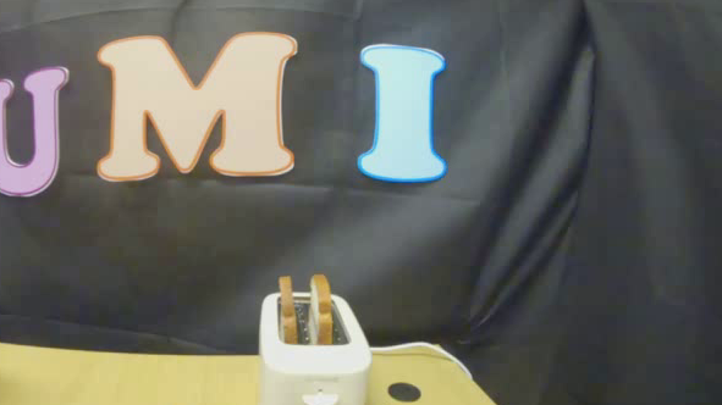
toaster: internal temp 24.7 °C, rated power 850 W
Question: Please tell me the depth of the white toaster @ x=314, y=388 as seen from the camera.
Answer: 14 in

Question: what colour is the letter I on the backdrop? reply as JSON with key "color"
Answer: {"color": "blue"}

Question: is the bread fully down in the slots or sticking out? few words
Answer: sticking out of the top

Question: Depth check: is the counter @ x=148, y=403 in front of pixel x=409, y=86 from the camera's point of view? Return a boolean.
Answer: true

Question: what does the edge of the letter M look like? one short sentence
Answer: The M has a darker orange-brown outline running around its edge.

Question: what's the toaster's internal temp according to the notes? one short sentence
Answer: The toaster's internal temp is 24.7 °C.

